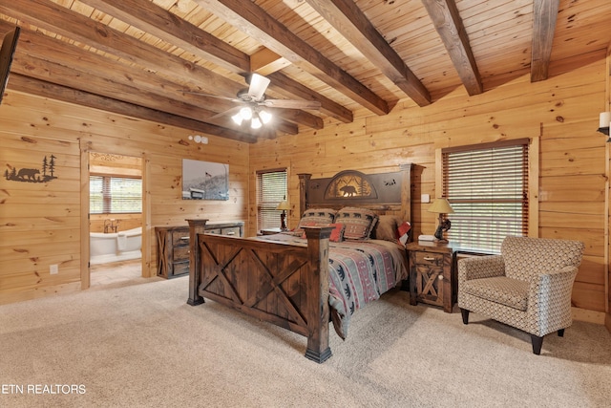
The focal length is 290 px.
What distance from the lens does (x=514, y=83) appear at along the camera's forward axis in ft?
11.1

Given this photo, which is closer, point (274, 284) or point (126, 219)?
point (274, 284)

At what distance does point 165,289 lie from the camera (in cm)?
407

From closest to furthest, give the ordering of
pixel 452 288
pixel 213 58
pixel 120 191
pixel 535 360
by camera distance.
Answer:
pixel 535 360 < pixel 213 58 < pixel 452 288 < pixel 120 191

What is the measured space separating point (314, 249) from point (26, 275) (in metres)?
3.99

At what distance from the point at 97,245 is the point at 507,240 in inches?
287

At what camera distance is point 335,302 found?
2299 millimetres

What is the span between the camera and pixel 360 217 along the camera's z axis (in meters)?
4.01

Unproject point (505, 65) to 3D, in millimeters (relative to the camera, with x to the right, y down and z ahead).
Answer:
(2258, -1563, 3221)

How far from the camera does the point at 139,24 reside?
2.18 m

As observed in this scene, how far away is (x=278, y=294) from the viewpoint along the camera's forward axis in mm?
2584

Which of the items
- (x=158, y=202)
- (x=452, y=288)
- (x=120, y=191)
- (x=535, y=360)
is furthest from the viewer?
(x=120, y=191)

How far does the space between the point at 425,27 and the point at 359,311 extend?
9.52 feet

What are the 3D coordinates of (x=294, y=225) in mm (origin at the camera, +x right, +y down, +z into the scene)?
(-213, 407, 5531)

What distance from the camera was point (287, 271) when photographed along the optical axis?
2.51 meters

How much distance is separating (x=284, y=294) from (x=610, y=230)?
3.21 m

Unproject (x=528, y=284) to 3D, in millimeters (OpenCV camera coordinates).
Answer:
(2140, 770, 2738)

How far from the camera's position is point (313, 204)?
5125 millimetres

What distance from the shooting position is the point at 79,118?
4.09m

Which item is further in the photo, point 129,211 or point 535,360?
point 129,211

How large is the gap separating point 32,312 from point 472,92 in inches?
229

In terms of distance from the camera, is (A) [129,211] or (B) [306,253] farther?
(A) [129,211]

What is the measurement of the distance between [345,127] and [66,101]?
4096mm
